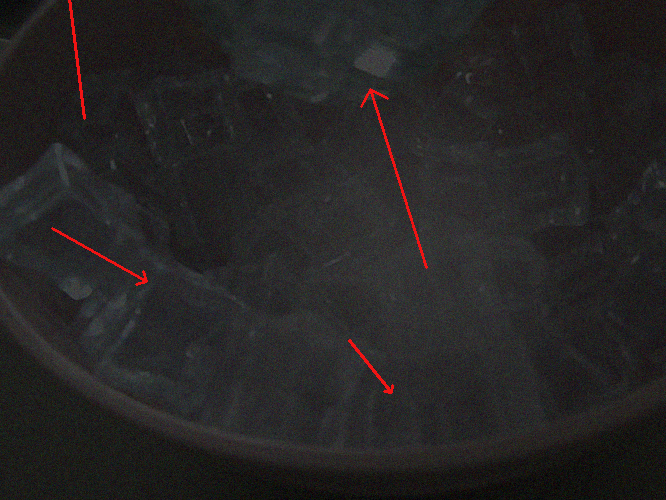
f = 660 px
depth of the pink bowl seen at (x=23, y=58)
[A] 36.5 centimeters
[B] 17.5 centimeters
B
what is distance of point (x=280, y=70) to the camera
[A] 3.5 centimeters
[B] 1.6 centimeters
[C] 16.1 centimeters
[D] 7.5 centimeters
C
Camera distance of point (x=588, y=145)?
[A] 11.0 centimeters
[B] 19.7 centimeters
B
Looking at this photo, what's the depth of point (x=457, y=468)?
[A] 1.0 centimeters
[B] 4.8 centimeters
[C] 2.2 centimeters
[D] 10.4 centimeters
D
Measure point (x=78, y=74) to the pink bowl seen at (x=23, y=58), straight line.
1.9 centimeters.
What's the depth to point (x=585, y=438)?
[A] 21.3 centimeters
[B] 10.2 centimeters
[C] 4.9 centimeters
B
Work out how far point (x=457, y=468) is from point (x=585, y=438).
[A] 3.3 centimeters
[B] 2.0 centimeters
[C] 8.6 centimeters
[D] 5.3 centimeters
B
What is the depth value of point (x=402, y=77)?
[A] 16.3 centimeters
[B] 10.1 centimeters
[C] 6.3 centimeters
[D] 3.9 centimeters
A
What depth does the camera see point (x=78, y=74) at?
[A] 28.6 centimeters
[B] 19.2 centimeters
B
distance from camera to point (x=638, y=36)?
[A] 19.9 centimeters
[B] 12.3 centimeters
A
